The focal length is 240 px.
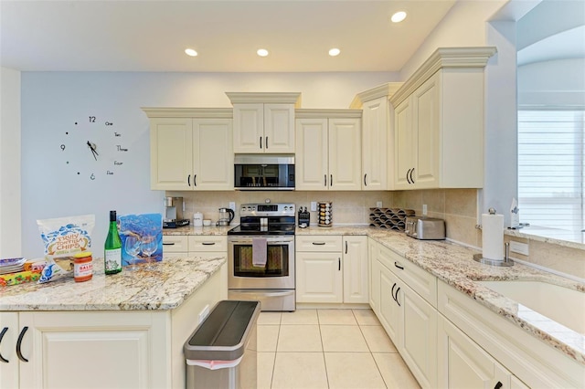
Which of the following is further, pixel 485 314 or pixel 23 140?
pixel 23 140

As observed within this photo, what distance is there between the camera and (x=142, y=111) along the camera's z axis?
3.29 m

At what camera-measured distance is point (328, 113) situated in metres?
2.94

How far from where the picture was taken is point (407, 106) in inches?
91.0

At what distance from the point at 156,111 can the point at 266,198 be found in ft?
5.69

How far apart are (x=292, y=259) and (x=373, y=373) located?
124 centimetres

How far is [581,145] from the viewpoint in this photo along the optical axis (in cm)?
246

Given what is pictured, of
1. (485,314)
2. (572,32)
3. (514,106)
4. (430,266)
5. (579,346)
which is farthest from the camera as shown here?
(572,32)

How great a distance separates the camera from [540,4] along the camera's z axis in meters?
1.79

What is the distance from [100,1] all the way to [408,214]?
3.61 metres

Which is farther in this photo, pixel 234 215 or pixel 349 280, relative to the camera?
pixel 234 215

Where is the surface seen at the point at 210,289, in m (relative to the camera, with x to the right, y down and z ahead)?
(-0.45, 0.53, 1.32)

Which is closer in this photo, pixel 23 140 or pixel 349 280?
pixel 349 280

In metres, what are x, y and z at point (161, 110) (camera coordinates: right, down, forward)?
(-1.60, -1.03, 2.91)

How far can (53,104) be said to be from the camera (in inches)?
127

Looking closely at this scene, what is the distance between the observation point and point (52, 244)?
111 centimetres

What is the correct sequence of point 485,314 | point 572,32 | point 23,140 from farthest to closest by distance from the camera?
point 23,140
point 572,32
point 485,314

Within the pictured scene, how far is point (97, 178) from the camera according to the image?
3.28 meters

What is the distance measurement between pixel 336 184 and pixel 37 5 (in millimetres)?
3325

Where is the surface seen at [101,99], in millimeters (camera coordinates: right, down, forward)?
(-2614, -1298, 3268)

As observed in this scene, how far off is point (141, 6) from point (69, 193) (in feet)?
8.64

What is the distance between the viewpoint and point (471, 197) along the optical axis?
6.19ft

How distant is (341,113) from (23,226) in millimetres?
4458
